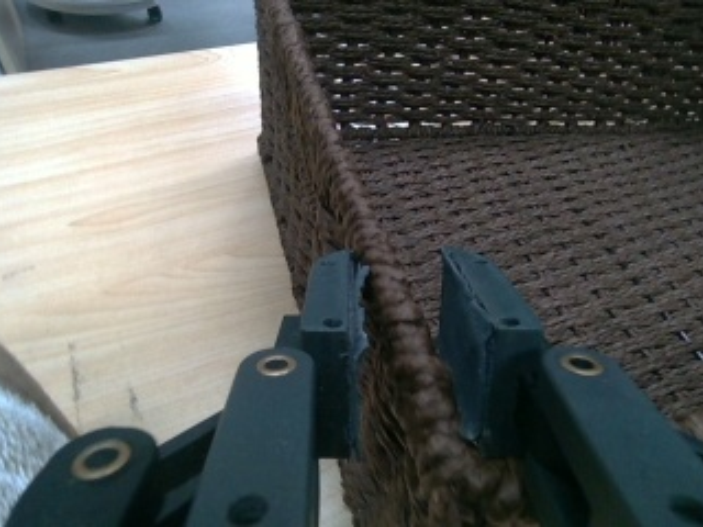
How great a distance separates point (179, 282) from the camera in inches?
9.53

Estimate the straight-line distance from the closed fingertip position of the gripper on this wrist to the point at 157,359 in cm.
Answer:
14.2

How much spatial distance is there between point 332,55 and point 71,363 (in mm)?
216

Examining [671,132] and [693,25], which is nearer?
[693,25]

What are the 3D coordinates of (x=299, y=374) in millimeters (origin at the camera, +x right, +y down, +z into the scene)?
(-8, 16, 70)

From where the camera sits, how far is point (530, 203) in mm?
298

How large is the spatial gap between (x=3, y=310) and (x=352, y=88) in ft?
0.74

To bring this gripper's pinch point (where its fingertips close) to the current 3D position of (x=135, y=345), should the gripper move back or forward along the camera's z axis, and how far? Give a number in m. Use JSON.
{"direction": "forward", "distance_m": 0.102}

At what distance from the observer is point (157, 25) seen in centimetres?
168.7

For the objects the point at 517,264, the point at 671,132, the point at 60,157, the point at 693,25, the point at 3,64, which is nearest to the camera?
the point at 517,264

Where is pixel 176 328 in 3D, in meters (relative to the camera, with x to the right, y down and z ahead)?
(-0.082, 0.031, 0.224)

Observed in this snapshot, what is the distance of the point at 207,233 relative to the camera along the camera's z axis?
0.872ft

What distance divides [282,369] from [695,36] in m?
0.40

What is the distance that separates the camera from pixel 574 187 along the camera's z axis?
31.2 cm

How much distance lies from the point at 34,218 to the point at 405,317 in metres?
0.25

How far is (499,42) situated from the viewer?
11.99 inches

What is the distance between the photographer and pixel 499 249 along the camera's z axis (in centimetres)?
26.8

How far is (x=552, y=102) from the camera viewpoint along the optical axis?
341mm

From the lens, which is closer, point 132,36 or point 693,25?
point 693,25

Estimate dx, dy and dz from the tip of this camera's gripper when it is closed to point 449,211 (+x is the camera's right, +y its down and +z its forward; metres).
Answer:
(0.049, -0.038, 0.172)

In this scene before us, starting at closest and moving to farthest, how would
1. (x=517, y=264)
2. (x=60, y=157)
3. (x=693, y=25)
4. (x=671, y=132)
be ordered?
(x=517, y=264) → (x=60, y=157) → (x=693, y=25) → (x=671, y=132)

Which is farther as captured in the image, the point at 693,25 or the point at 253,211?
the point at 693,25

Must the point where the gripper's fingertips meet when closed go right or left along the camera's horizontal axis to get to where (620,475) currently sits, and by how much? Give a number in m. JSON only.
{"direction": "right", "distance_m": 0.021}

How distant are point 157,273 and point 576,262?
228 millimetres

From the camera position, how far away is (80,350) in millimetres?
211

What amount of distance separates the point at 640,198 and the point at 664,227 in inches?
1.03

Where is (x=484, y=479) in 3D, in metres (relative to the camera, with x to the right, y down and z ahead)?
(0.020, 0.033, 0.072)
